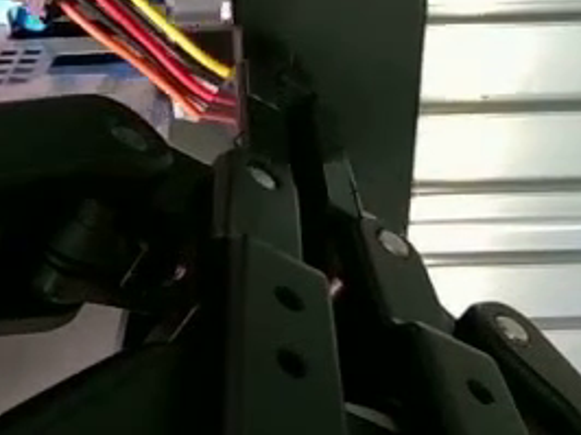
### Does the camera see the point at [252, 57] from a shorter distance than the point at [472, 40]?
Yep

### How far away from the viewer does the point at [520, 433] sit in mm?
96 millimeters

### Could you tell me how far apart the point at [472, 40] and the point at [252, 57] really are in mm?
216 millimeters

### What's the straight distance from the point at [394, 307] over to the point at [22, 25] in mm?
175 millimeters

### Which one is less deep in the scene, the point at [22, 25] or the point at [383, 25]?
The point at [383, 25]

